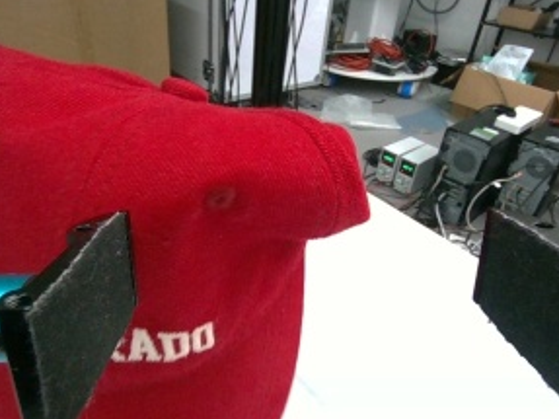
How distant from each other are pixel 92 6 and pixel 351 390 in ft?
5.808

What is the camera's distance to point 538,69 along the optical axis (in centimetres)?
242.4

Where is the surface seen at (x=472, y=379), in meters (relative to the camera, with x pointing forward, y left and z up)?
(0.325, -0.146, -0.129)

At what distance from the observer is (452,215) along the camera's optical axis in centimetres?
161.9

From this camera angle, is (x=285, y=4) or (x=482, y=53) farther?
(x=482, y=53)

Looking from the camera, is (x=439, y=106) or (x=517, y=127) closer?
(x=517, y=127)

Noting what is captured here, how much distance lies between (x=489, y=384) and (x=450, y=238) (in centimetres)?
134.1

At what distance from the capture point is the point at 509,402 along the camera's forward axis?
0.311 m

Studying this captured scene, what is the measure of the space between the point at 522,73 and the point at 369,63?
91.3 centimetres

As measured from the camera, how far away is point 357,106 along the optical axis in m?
2.624

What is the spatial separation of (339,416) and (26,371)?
10.63 inches

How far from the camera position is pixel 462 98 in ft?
8.213

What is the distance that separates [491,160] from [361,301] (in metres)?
1.316

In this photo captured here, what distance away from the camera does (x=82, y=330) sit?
7.6cm

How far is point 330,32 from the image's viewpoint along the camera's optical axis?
2985 mm

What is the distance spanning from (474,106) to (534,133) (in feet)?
3.103

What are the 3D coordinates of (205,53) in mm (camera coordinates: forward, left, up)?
(2178, 384, 804)

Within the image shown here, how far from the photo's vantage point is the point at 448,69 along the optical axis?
118.71 inches

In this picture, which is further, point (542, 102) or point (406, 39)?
point (406, 39)

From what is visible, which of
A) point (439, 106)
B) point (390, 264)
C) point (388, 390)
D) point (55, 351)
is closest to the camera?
point (55, 351)

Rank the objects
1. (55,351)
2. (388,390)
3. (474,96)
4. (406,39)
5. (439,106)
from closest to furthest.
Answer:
(55,351), (388,390), (474,96), (439,106), (406,39)

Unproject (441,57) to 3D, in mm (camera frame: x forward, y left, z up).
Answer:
(3150, -1176, 1108)

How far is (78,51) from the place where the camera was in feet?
5.446
